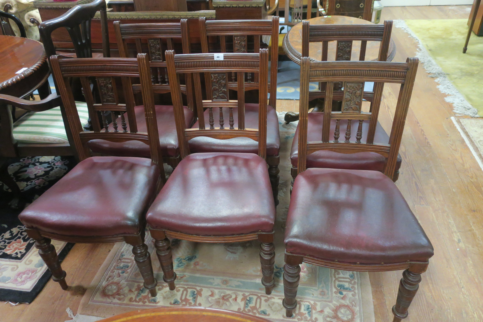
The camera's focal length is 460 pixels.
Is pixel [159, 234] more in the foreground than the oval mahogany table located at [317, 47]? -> Yep
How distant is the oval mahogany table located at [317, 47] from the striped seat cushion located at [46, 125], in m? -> 1.491 metres
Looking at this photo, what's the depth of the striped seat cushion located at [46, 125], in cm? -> 233.2 centimetres
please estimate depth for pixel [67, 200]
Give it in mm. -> 1848 millimetres
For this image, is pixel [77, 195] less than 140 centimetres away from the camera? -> Nope
